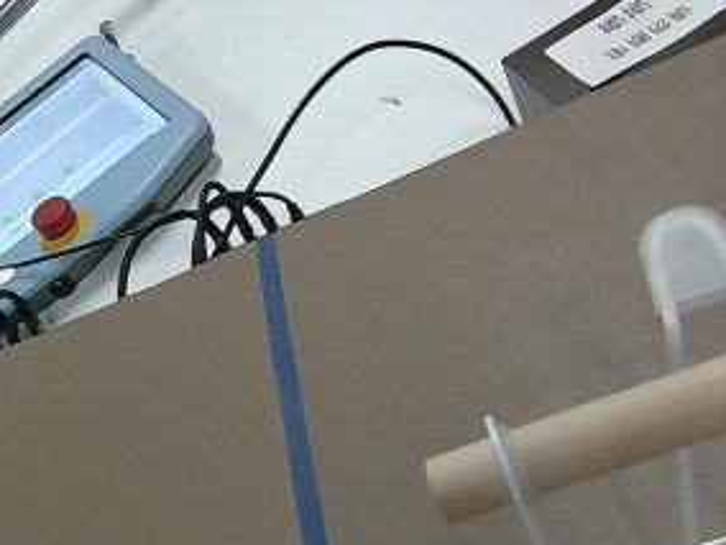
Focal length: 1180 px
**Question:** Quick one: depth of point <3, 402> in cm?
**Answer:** 56.4cm.

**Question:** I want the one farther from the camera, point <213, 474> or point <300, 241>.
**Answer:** Point <300, 241>.

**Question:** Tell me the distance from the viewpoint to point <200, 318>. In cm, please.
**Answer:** 55.1cm.

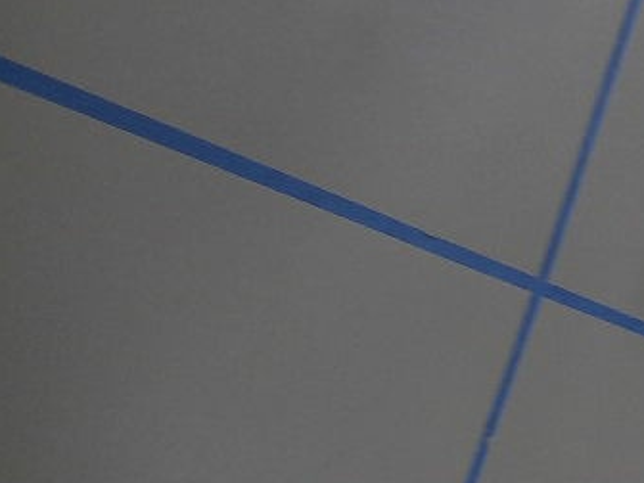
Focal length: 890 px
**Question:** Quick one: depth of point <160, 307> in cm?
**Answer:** 44.0cm.

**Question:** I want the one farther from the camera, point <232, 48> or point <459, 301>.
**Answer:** Point <459, 301>.

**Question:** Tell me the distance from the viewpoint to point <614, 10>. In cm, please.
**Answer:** 56.5cm.

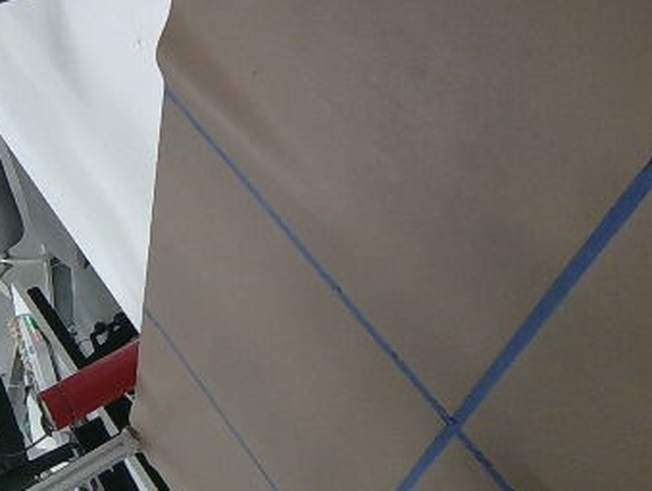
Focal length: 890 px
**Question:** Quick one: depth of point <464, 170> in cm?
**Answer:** 54.5cm.

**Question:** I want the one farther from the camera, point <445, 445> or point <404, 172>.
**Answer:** Point <445, 445>.

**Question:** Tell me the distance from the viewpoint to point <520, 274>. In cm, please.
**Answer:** 54.8cm.

